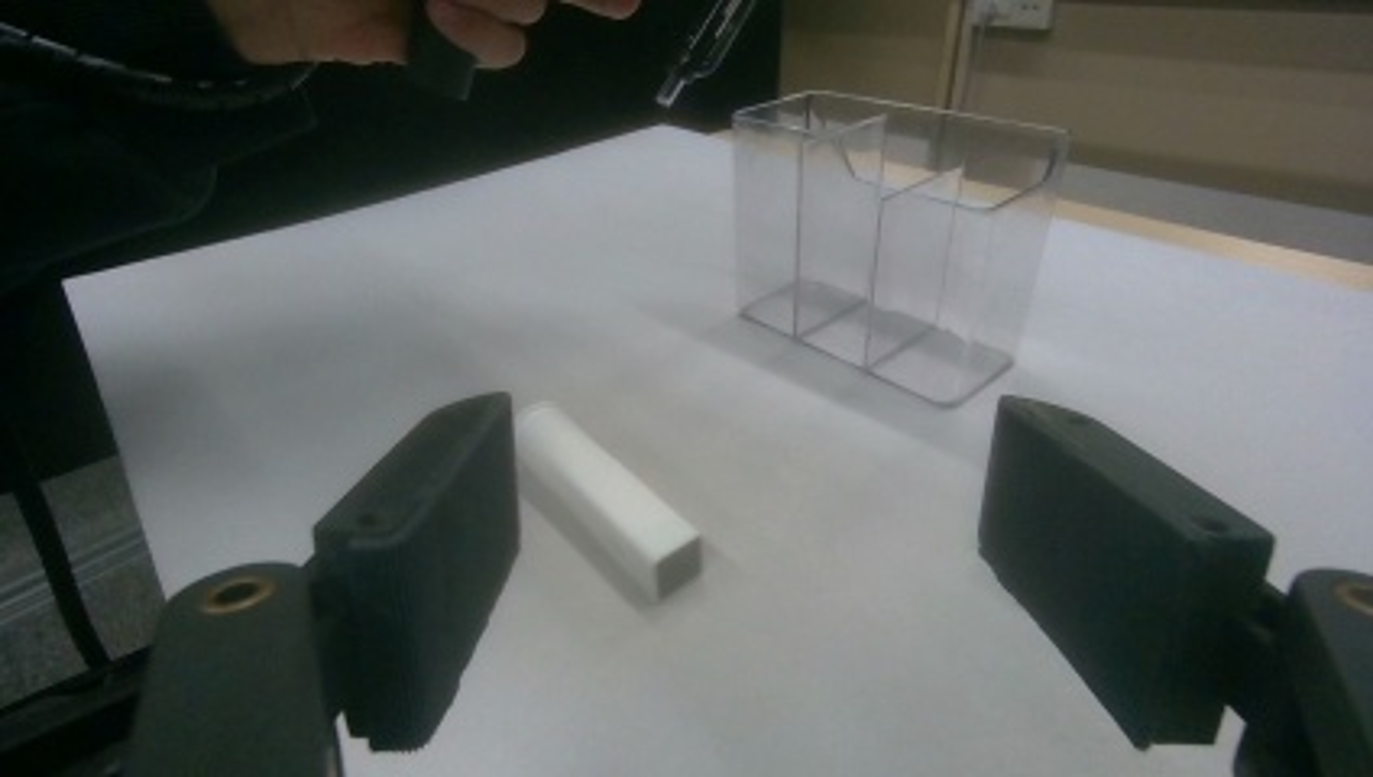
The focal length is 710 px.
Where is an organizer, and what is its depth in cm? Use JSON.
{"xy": [895, 195], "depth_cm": 26.6}
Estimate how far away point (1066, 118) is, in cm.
159.1
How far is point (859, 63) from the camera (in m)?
1.748
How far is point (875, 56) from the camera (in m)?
1.709
